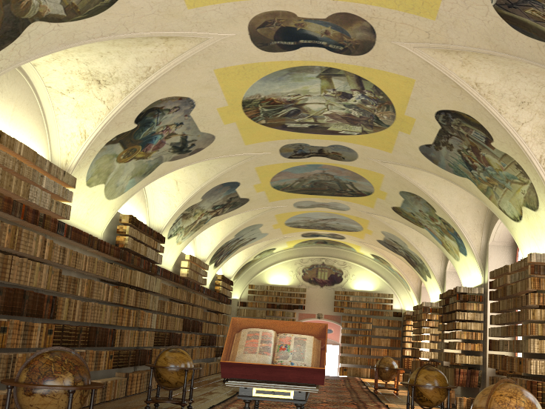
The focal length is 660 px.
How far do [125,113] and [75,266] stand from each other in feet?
11.5

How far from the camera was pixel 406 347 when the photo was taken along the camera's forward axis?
35.6 metres

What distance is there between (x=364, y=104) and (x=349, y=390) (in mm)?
13711

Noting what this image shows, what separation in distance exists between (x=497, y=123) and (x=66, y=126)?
9066 millimetres

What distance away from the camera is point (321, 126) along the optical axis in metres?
17.8

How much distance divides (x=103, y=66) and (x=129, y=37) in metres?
1.60

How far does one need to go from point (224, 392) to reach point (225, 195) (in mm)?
6859

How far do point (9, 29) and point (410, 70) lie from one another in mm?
7401

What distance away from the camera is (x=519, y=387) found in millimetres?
8051

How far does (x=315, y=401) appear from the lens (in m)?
19.2

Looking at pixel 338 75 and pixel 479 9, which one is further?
pixel 338 75

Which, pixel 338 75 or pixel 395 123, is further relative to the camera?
pixel 395 123

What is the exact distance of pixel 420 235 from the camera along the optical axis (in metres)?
28.1

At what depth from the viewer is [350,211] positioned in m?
28.2

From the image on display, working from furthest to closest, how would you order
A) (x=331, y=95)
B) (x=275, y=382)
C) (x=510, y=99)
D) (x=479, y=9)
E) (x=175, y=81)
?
(x=331, y=95), (x=175, y=81), (x=510, y=99), (x=479, y=9), (x=275, y=382)

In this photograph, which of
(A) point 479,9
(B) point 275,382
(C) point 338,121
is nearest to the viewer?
(B) point 275,382

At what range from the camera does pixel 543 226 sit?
47.9 ft

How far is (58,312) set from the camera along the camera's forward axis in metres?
13.8

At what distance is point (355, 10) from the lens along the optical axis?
37.7 feet

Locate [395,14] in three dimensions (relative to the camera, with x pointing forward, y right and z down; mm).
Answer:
(11275, 2116, -3276)

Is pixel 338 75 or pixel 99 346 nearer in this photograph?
pixel 338 75

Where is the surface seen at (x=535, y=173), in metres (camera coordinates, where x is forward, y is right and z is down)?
(13.61, 5.56, -0.65)

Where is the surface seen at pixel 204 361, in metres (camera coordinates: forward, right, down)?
(33.55, -3.44, 7.98)
